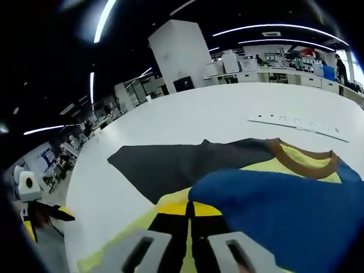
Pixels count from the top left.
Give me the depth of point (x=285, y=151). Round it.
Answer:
14 cm
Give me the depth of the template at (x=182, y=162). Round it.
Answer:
22 cm
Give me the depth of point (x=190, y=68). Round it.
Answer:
219 cm
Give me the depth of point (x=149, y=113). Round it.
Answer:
72 cm
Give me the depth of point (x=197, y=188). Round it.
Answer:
12 cm
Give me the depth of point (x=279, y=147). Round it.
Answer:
15 cm
